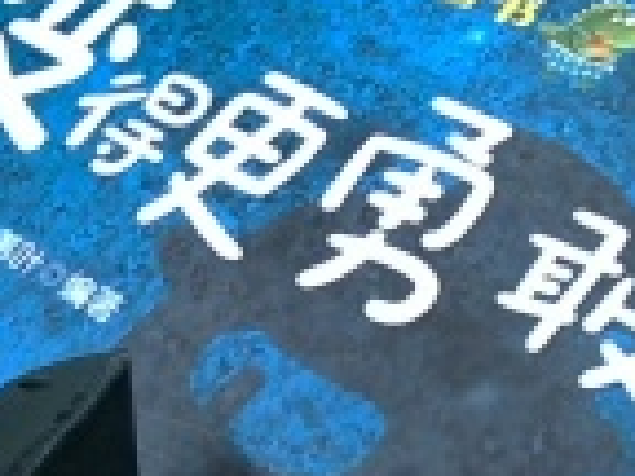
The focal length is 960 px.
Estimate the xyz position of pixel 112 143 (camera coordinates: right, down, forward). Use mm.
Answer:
(-26, -12, 127)

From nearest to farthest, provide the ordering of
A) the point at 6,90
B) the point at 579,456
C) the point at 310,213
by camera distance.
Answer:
the point at 579,456, the point at 310,213, the point at 6,90

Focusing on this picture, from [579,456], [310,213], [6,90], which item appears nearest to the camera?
[579,456]

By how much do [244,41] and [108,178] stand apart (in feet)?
0.10

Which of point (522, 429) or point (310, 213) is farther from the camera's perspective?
point (310, 213)

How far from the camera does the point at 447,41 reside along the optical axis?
0.13 metres

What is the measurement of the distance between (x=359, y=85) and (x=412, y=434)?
0.173ft

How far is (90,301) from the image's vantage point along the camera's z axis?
0.11 m

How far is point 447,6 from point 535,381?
64 millimetres

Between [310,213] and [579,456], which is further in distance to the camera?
[310,213]

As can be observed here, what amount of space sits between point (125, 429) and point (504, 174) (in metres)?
0.05

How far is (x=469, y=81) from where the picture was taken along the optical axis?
0.411 feet

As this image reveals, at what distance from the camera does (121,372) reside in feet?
0.28

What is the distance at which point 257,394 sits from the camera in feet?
0.32

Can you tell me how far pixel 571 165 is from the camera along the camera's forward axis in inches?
4.40

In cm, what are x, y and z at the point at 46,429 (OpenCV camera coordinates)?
(-2.0, 1.5, 7.4)

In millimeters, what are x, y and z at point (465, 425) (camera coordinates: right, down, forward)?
(15, 19, 93)

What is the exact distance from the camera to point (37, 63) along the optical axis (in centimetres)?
14.2

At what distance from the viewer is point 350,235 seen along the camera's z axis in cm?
10.9

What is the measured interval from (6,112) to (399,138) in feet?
0.18

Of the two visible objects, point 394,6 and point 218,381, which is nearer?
point 218,381

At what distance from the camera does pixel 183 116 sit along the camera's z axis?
0.423ft

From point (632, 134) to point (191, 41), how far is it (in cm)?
6.3
